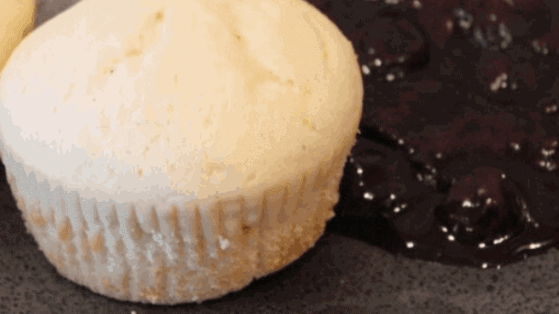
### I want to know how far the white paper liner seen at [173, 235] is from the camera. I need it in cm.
Roughly 26.4 cm.

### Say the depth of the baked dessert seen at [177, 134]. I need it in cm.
Roughly 25.8 cm.

